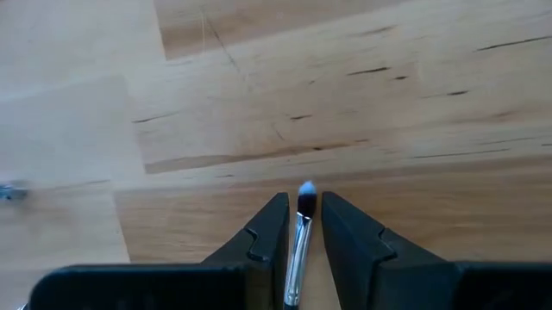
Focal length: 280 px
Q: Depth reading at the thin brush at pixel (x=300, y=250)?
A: I'd say 11.5 cm.
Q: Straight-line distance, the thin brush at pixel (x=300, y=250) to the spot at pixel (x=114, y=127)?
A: Estimated: 9.9 cm.
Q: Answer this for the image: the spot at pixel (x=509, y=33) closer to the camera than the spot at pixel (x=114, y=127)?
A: yes
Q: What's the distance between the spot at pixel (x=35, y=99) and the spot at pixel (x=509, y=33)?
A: My estimate is 19.7 cm.
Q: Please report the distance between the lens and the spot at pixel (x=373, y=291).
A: Its depth is about 6.1 cm.
